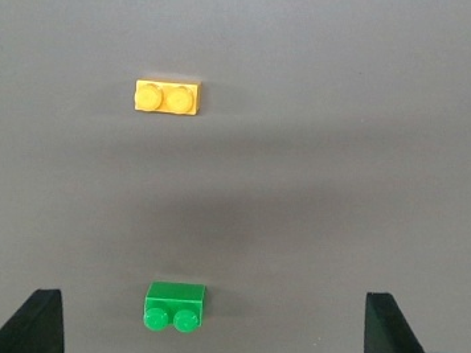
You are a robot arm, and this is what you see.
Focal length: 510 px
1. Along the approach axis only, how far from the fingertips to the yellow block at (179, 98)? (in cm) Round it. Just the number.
36
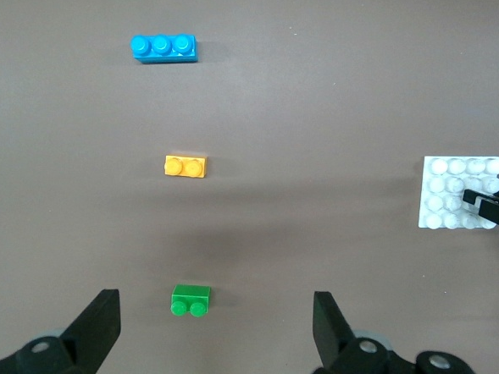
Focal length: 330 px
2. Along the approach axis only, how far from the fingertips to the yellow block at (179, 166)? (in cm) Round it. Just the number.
36
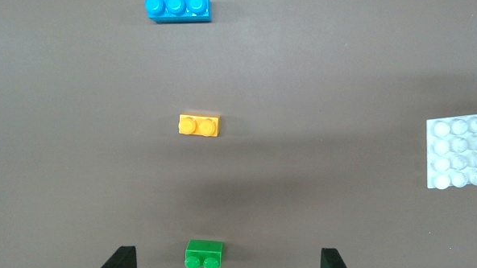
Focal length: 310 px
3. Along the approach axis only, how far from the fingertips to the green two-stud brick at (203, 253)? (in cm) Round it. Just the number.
37
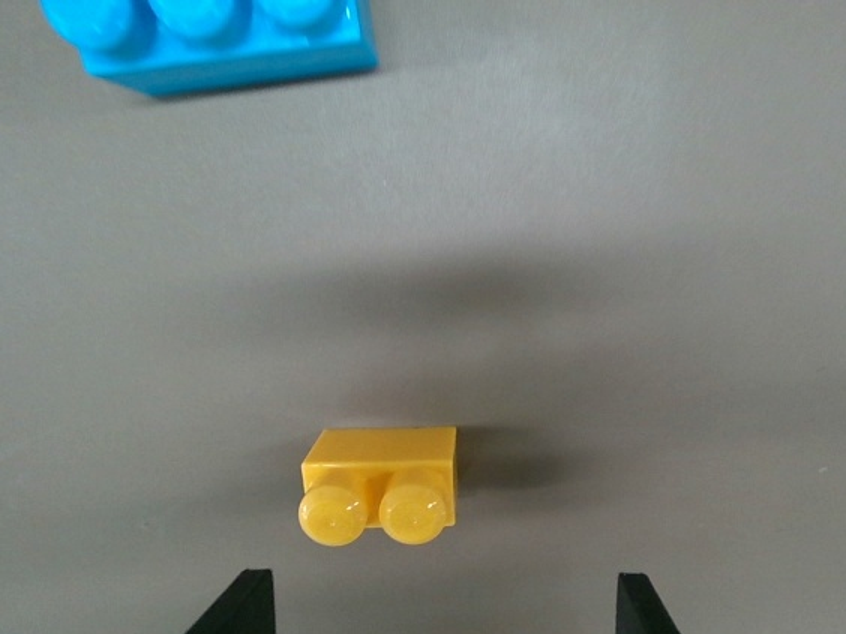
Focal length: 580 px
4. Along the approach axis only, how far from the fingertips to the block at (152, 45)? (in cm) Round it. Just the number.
4
